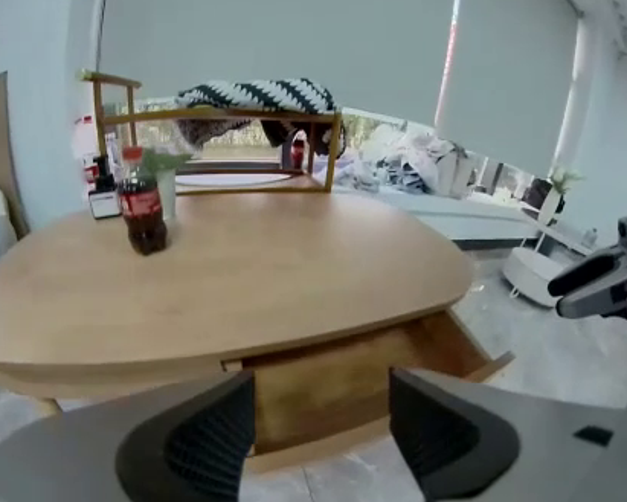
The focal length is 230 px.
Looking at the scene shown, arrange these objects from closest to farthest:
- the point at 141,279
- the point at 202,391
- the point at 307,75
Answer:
1. the point at 202,391
2. the point at 141,279
3. the point at 307,75

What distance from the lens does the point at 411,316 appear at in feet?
0.90

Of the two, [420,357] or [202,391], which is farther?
[420,357]

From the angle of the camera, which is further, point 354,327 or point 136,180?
point 136,180

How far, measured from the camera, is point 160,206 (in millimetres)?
321

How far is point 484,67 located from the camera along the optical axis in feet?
3.26

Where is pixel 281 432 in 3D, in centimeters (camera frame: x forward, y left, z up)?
(24.3, 4.3, -22.8)

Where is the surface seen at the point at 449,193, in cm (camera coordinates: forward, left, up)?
(116.6, -76.2, 33.4)

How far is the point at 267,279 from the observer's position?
305 mm

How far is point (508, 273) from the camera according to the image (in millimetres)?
1129

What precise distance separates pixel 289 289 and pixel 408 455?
0.23 metres

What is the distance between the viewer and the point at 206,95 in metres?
0.49

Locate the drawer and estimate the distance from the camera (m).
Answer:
(348, 383), 0.297 m

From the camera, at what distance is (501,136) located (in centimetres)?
127.4

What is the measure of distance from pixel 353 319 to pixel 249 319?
0.12m

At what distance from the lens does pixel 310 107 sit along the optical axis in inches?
21.90

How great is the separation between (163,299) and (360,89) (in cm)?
118.0

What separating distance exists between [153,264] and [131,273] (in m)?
0.03
